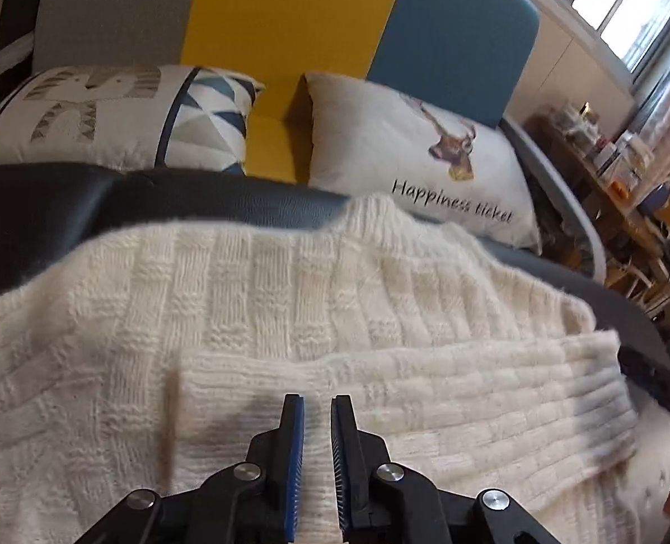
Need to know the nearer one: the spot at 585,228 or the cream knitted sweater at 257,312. The cream knitted sweater at 257,312 is the nearer one.
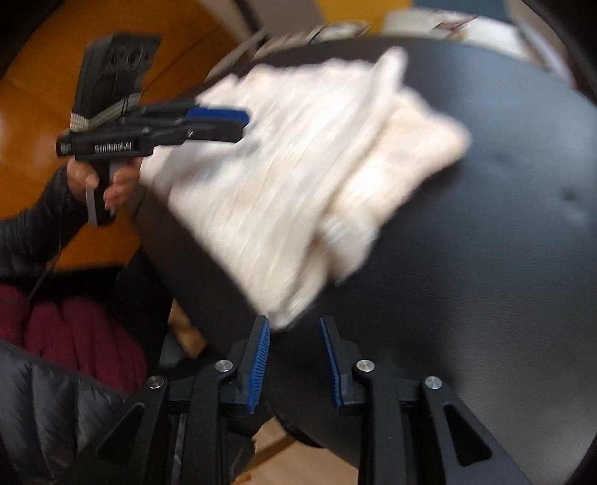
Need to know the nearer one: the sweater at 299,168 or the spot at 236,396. The spot at 236,396 is the nearer one.
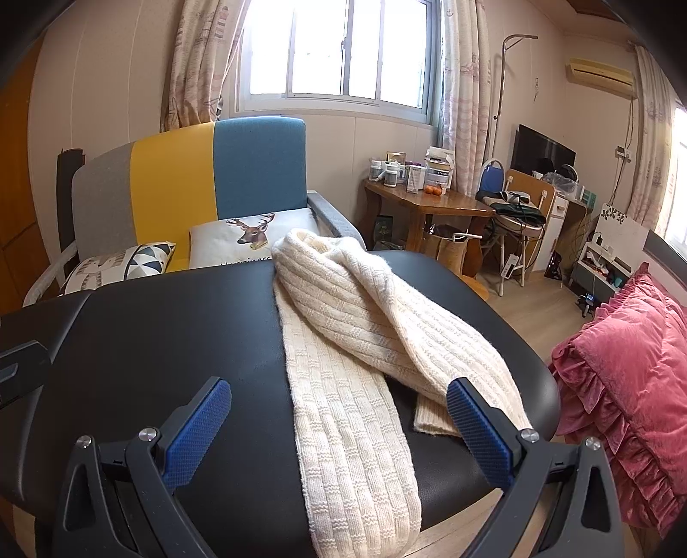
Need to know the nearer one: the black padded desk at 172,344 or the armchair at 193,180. The black padded desk is the nearer one.
